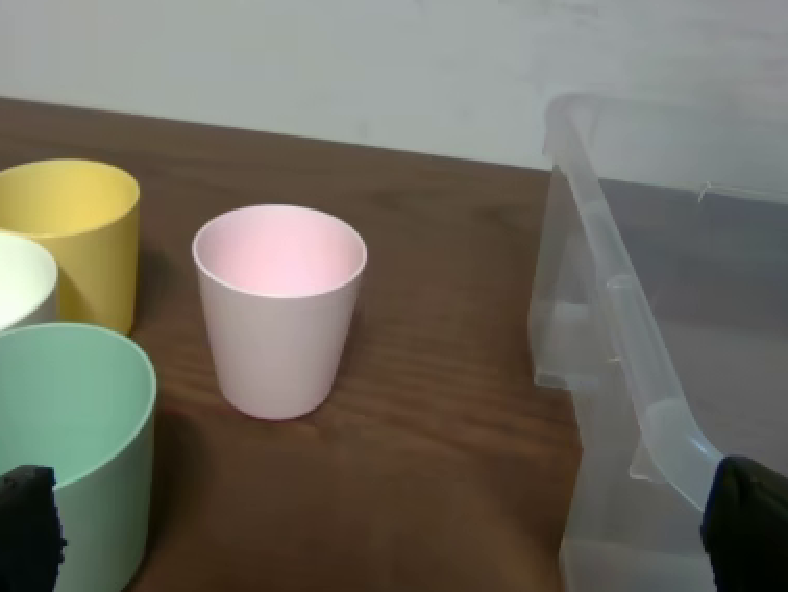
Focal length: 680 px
(1) Determine whether the pink cup at (278, 255) is wider than 3 centimeters. Return a boolean.
Solution: true
(2) Find the distance between the pink cup at (278, 255) and the green cup at (38, 399). Reply in plain English.
Solution: The real-world distance between the pink cup at (278, 255) and the green cup at (38, 399) is approximately 13.0 centimeters.
(3) Please, the length of the pink cup at (278, 255)? Reply in plain English.
Solution: Physically, the pink cup at (278, 255) is about 10.3 centimeters in length.
(4) How far away from the viewer does the pink cup at (278, 255) sit? Reply in plain English.
Solution: From where the picture was taken, the pink cup at (278, 255) is about 34.2 centimeters away.
(5) Check which of the green cup at (38, 399) and the container at (778, 319) is farther from the camera. Reply in plain English.
Solution: Between the green cup at (38, 399) and the container at (778, 319), the one lying at greater depth is the container.
